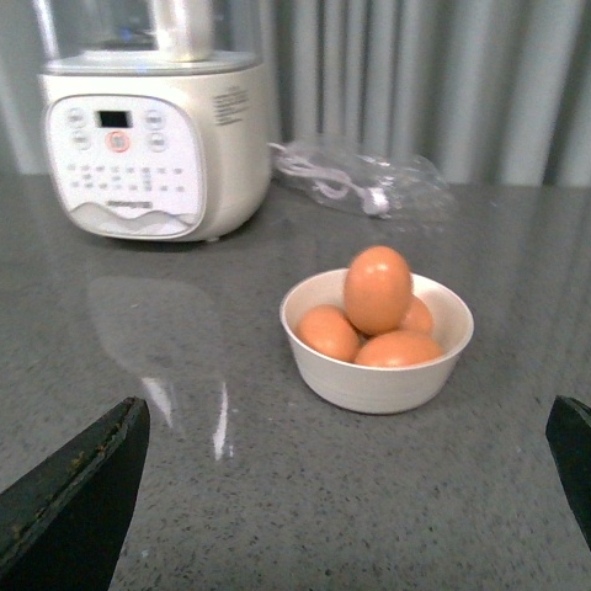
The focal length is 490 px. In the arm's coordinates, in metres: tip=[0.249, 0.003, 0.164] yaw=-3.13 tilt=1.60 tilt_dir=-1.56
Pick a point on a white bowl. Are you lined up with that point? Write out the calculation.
White bowl: at (378, 372)
Spot straight below the gripper: below the picture
Gap right in the picture: about 0.032 m
Gap up in the picture: about 0.137 m
Picture right, in the arm's axes = (cos(yaw), sin(yaw)) = (cos(-3.13), sin(-3.13)) = (-1.000, -0.012)
Picture up, in the arm's axes = (-sin(yaw), cos(yaw)) = (0.012, -1.000)
Move = gap right * picture right + gap up * picture up = 0.032 * (-1.000, -0.012) + 0.137 * (0.012, -1.000) = (-0.030, -0.137) m
Goal = tip + move = (0.249, 0.003) + (-0.030, -0.137) = (0.219, -0.134) m
Distance to move = sqrt((-0.030)^2 + (-0.137)^2) = 0.140 m
Lined up (within 0.02 m)? 0.140 >= 0.02, so no
